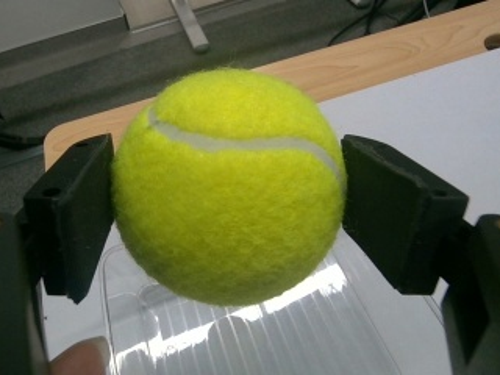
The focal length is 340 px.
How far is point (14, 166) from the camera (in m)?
1.222
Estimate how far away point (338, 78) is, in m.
0.401
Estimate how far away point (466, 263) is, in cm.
6.9
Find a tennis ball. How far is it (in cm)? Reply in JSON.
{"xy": [228, 183], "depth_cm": 6.4}
